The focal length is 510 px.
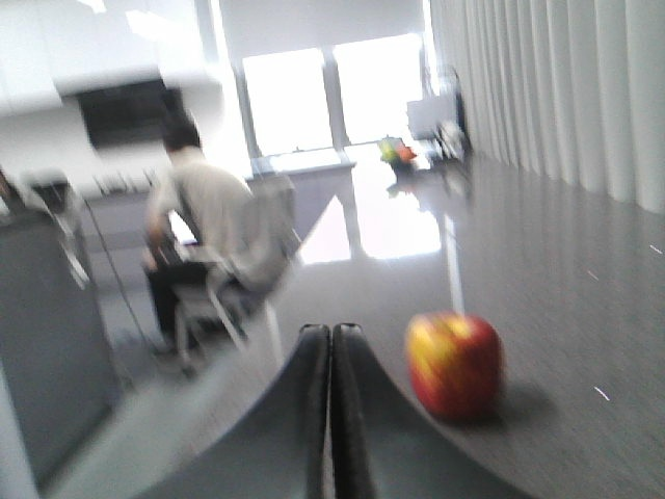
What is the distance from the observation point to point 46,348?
1985 millimetres

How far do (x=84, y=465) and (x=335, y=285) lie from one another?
69.21 inches

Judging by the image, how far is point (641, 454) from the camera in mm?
312

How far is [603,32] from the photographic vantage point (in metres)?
0.99

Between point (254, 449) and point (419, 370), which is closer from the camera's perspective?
point (254, 449)

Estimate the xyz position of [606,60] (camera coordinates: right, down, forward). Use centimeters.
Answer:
(54.0, -33.7, 101.2)

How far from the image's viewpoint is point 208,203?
236.1 centimetres

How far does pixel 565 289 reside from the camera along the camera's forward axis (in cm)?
60.9

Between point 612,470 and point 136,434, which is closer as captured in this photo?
point 612,470

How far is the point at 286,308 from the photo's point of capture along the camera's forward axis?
0.70m

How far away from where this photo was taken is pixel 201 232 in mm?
2434

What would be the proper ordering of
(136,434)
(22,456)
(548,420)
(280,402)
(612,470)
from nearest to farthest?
(280,402) → (612,470) → (548,420) → (22,456) → (136,434)

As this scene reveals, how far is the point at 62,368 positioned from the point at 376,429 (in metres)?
2.32

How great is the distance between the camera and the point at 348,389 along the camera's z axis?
0.09m

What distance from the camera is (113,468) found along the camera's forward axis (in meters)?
1.96

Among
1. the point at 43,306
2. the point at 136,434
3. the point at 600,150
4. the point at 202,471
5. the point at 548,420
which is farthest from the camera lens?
the point at 136,434

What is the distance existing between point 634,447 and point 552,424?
5.0cm

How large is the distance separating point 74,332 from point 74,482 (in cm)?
57.9

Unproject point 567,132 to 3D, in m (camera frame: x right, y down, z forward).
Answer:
(0.603, -0.255, 1.313)

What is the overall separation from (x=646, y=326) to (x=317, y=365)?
48.8 cm

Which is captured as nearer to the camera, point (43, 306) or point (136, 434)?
point (43, 306)

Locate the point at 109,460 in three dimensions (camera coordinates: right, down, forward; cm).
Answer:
(-85.9, 88.5, 201.5)

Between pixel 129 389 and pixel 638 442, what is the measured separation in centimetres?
264.5
